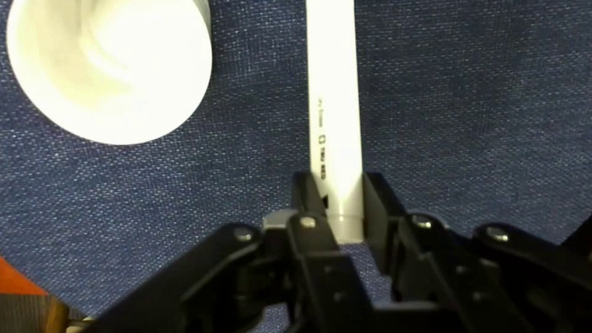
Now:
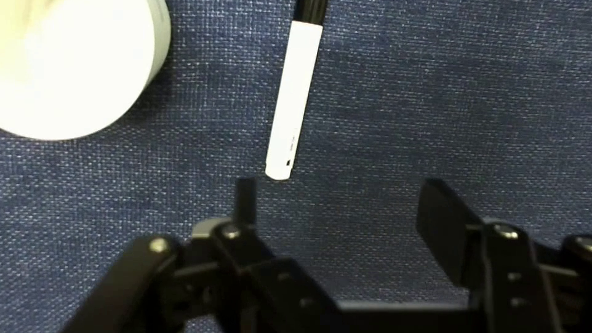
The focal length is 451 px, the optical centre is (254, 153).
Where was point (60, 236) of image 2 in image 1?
[139, 203]
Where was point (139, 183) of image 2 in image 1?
[200, 148]
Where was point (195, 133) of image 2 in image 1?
[243, 96]
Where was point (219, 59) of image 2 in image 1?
[256, 24]
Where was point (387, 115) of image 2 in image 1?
[424, 49]
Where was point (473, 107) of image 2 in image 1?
[510, 27]
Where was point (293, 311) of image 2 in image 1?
on the gripper
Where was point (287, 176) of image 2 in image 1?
hidden
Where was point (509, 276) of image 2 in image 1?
on the gripper
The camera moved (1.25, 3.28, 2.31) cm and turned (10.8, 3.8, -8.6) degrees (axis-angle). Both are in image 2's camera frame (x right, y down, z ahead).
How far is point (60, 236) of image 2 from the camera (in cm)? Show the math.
In image 1: (139, 203)
Lens distortion: small
Without the rotation = (139, 203) rotated by (-10.8, -3.8, 8.6) degrees = (88, 272)
Shift in y = 272 − 236 = 36 px
Pixels from centre = 272 − 153 = 119 px
Depth = (focal length × move down − pixels from centre × move ahead) / shift = (451 × 3.28 − 119 × 2.31) / 36 = (1479.28 − 274.89) / 36 = 1204.39 / 36 = 33.5 cm
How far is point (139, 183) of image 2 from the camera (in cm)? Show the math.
In image 1: (200, 148)
Lens distortion: small
Without the rotation = (200, 148) rotated by (-10.8, -3.8, 8.6) degrees = (163, 223)
Shift in y = 223 − 183 = 40 px
Pixels from centre = 223 − 153 = 70 px
Depth = (focal length × move down − pixels from centre × move ahead) / shift = (451 × 3.28 − 70 × 2.31) / 40 = (1479.28 − 161.7) / 40 = 1317.58 / 40 = 32.9 cm
